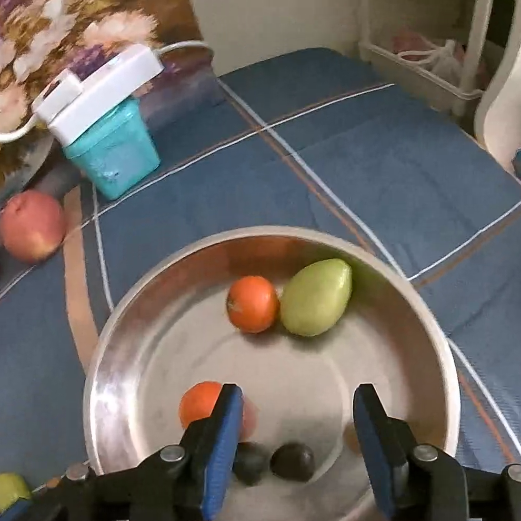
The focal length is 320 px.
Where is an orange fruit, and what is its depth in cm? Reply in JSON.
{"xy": [251, 303], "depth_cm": 19.4}
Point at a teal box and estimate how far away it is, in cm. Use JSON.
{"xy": [115, 159], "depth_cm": 25.0}
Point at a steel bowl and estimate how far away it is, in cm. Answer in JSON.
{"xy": [123, 370], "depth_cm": 20.2}
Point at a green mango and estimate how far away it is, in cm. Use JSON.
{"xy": [317, 297], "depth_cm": 19.0}
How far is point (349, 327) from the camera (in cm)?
21.3
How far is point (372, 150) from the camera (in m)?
0.275
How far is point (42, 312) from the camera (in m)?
0.240
